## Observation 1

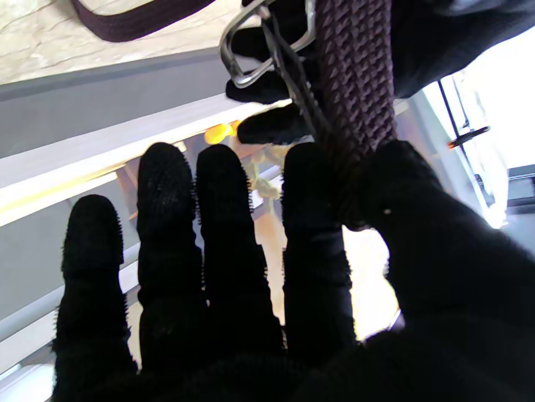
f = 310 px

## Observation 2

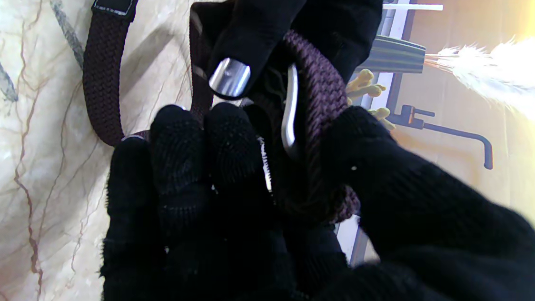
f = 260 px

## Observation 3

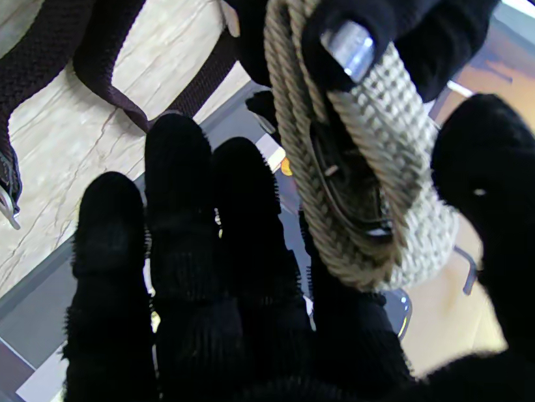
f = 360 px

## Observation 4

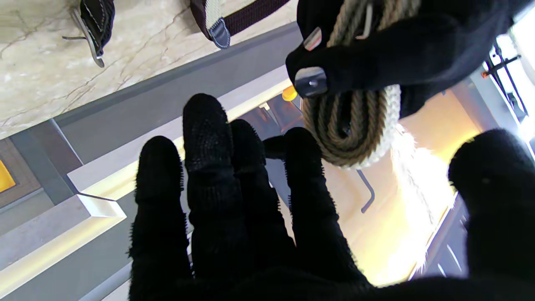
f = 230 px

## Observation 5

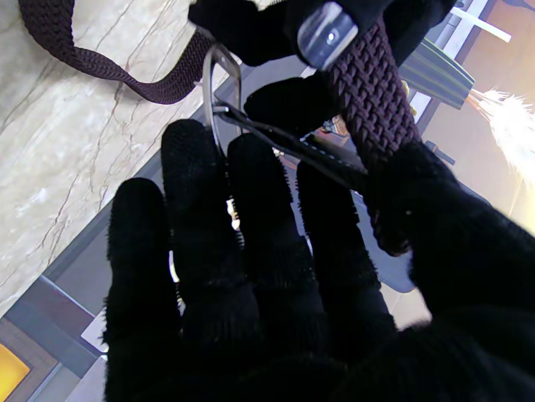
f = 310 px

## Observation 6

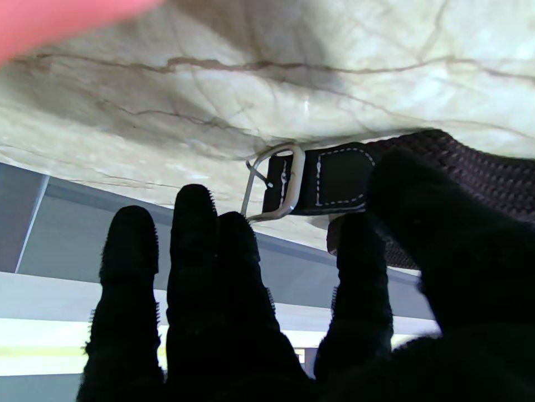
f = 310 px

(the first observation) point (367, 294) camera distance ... 63.3 cm.
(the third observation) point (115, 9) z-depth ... 21.5 cm.
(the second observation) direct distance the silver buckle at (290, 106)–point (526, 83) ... 61.7 cm.
